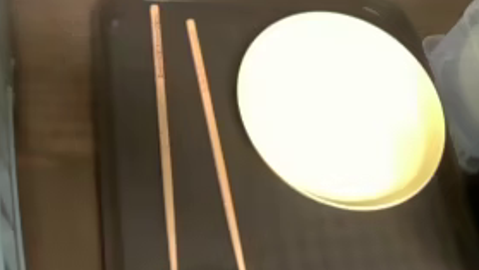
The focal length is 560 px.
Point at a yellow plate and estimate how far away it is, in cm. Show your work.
Location: (339, 102)
Edge pixels: (262, 32), (420, 190)
Size in the image = √((420 - 262)² + (190 - 32)²) = 223 px
Physical size ≈ 18.6 cm
Depth = focal length · physical size / size in the image = 560 · 18.6 / 223 = 46.7 cm
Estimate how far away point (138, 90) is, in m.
0.451
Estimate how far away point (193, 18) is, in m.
0.489
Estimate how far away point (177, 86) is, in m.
0.460
